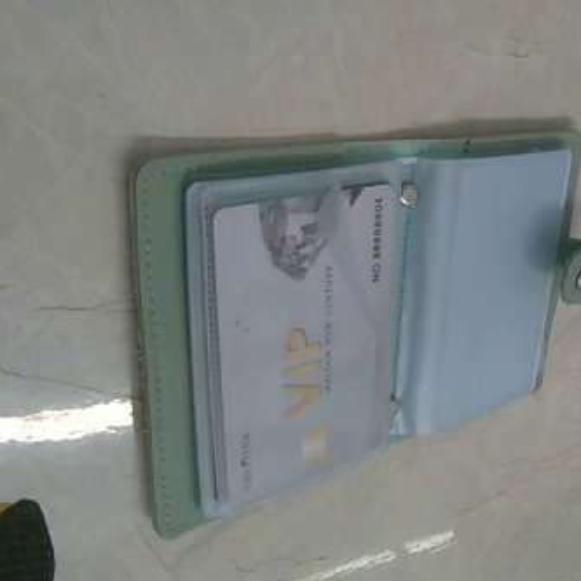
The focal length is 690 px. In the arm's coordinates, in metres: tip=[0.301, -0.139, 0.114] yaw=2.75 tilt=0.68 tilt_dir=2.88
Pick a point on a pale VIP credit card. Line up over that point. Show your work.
Pale VIP credit card: pixel (302, 341)
Going straight down, the gripper lands at: (127, 317)
Gap right in the image ≈ 0.042 m
Gap up in the image ≈ -0.016 m
Image right, in the arm's axes = (cos(yaw), sin(yaw)) = (cos(2.75), sin(2.75)) = (-0.924, 0.382)
Image up, in the arm's axes = (-sin(yaw), cos(yaw)) = (-0.382, -0.924)
Move = gap right × image right + gap up × image up = 0.042 × (-0.924, 0.382) + (-0.016) × (-0.382, -0.924) = (-0.033, 0.031) m
Target = tip + move = (0.301, -0.139) + (-0.033, 0.031) = (0.268, -0.108) m
Distance to move = √((-0.033)² + 0.031²) = 0.045 m
Lined up before moving (within 0.02 m)? 0.045 ≥ 0.02, so no
